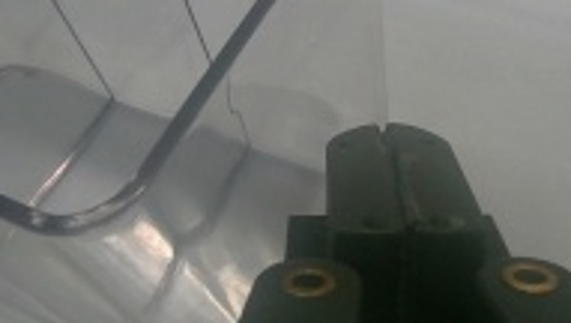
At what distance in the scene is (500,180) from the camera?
0.15 m

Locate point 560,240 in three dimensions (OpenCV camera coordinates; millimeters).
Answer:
(61, 18, 139)

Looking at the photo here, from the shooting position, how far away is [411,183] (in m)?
0.09

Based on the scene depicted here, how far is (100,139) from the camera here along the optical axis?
17.6cm

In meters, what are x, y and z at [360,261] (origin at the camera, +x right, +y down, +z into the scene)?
(0.009, 0.013, 0.080)

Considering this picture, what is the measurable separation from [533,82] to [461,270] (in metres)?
0.10

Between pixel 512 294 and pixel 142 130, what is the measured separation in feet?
0.41

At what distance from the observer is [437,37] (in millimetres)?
178

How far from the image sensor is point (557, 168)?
149mm

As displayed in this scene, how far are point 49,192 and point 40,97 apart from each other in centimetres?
3.4

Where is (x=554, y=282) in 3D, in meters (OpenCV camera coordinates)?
(0.030, 0.014, 0.071)

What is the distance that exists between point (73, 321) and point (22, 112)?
0.07 m

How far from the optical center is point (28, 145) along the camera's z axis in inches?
7.04

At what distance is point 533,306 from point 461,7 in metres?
0.13

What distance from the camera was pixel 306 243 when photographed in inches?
3.50

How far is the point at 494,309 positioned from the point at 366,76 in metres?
0.11

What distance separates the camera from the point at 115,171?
0.17 metres

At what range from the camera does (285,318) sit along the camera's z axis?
0.222 feet
